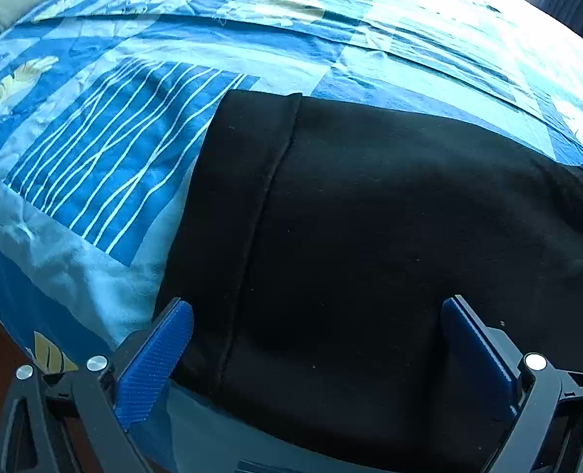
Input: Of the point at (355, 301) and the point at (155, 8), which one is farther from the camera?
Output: the point at (155, 8)
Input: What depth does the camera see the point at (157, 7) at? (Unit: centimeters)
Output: approximately 29cm
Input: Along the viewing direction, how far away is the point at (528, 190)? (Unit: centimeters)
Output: approximately 13cm
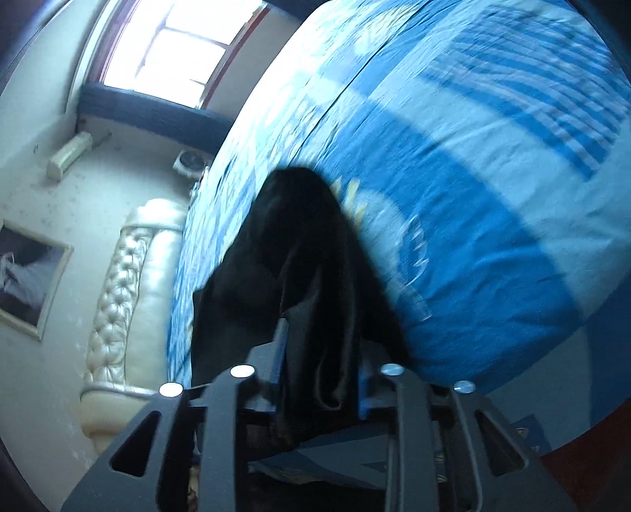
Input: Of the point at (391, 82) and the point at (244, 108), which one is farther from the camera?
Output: the point at (244, 108)
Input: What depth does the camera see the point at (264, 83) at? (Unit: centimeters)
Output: approximately 86cm
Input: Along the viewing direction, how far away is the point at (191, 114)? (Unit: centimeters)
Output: approximately 216cm
